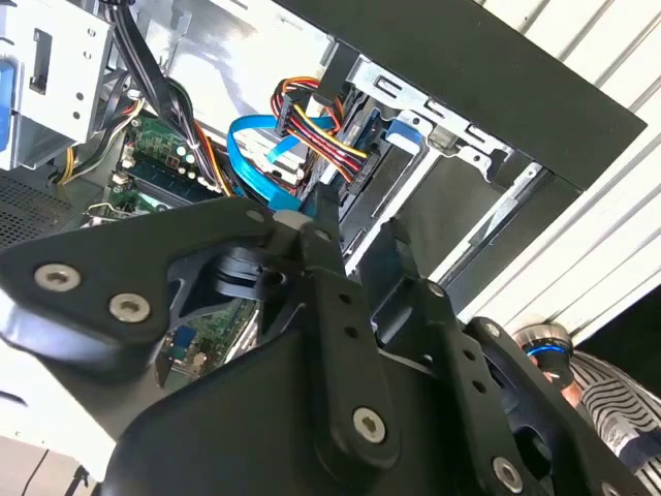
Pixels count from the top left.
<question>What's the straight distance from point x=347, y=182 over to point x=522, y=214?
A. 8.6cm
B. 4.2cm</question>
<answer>A</answer>
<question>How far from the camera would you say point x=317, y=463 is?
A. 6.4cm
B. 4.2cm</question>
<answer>A</answer>
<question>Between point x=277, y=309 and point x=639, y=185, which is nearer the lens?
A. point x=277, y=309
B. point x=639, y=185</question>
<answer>A</answer>
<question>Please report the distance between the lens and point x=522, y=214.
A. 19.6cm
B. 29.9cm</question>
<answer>A</answer>
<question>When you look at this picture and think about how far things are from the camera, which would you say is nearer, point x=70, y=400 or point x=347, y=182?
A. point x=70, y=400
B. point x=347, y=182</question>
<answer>A</answer>
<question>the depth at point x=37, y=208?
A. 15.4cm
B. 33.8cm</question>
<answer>B</answer>
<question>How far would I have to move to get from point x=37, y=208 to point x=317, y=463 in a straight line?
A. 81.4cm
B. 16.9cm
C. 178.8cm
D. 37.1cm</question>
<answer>D</answer>
